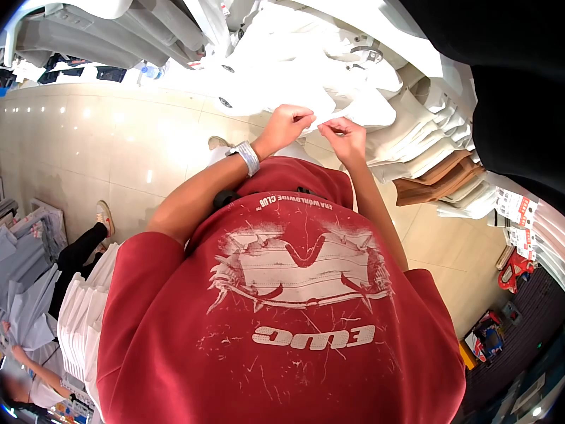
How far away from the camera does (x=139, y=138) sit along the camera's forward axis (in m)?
1.154

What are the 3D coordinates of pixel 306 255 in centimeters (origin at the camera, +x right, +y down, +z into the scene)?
(2.6, 4.9, 23.7)

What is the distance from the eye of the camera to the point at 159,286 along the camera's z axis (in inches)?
7.70

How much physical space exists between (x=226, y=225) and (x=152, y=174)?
4.103ft

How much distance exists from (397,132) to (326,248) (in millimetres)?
431

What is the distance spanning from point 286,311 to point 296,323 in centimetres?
1.7

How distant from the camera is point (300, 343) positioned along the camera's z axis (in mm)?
169

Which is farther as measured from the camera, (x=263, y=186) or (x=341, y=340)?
(x=263, y=186)

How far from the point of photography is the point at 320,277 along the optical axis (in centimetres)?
21.3

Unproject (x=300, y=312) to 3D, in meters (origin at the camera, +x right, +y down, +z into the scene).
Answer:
(0.019, 0.100, 0.199)

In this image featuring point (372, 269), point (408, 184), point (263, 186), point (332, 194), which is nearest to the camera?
point (372, 269)

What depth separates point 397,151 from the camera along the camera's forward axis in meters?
0.497

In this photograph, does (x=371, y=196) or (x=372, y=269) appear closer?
(x=372, y=269)

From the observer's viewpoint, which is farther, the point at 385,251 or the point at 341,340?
the point at 385,251

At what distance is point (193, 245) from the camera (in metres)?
0.315

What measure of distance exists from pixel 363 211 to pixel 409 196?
18.19 inches

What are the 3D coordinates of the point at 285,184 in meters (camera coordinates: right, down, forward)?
(0.005, -0.043, 0.337)

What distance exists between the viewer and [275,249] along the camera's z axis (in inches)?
9.93

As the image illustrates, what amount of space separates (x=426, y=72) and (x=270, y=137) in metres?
0.267

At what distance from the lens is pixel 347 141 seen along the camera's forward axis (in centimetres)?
37.6

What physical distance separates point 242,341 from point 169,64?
4.394 feet

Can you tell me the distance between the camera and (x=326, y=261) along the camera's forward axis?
0.727ft

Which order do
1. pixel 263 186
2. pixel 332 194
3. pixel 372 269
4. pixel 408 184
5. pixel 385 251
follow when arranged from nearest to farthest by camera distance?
pixel 372 269 < pixel 385 251 < pixel 263 186 < pixel 332 194 < pixel 408 184
